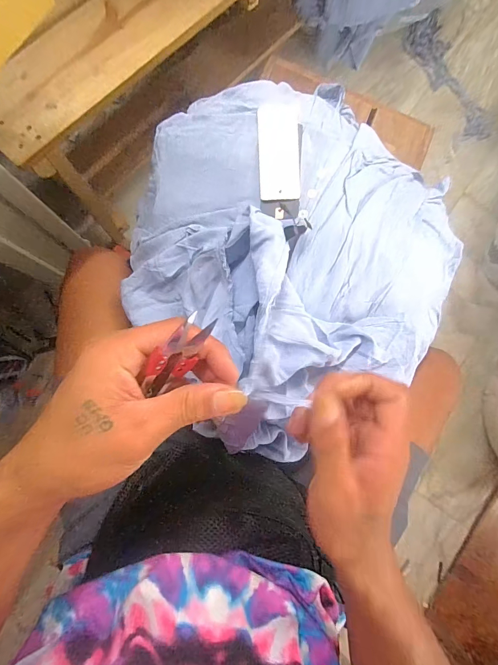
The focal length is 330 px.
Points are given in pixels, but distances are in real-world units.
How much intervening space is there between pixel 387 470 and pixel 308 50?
3.999 ft

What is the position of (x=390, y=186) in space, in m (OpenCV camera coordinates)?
(0.185, -0.191, 0.435)

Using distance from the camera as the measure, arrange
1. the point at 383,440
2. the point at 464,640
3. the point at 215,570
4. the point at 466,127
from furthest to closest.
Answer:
1. the point at 466,127
2. the point at 464,640
3. the point at 215,570
4. the point at 383,440

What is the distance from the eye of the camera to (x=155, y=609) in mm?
258

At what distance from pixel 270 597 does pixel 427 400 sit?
33.4cm

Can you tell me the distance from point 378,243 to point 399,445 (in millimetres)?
276

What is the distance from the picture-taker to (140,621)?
0.795 feet

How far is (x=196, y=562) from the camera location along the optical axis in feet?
0.944

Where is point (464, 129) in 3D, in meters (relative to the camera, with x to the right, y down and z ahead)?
(0.704, -0.661, 1.082)

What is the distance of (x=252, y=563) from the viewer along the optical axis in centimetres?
31.5

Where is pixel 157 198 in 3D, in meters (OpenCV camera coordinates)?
(-0.118, -0.173, 0.428)

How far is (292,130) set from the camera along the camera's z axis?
39.4 centimetres

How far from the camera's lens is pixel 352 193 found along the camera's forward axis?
0.400 m

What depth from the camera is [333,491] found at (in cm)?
20.6

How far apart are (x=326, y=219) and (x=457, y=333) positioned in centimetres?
86.6

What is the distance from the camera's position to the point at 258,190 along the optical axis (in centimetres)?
39.3

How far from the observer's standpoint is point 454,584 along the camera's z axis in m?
0.964

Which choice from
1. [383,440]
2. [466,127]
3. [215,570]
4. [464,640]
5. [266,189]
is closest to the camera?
[383,440]

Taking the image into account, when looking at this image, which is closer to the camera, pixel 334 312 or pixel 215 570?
pixel 215 570

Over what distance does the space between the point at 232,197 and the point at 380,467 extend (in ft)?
1.088

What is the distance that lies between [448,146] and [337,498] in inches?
50.85

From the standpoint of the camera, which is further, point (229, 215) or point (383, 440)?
point (229, 215)

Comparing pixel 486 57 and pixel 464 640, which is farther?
pixel 486 57
